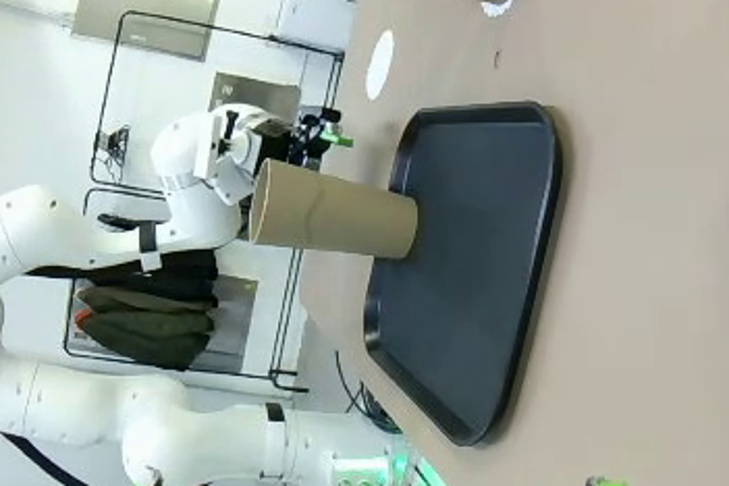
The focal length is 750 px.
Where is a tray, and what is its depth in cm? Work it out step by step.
Position in the image: (449, 308)
Edge pixels: (426, 413), (491, 104)
Size in pixels = sqrt((491 - 426)^2 + (413 - 104)^2) = 316 px
Actual size: about 26.6 cm
Distance from the camera = focal length * actual size / size in pixels = 750 * 26.6 / 316 = 63.1 cm
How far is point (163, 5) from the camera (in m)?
4.07
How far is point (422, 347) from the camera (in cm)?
69.6
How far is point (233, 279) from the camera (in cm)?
453.7
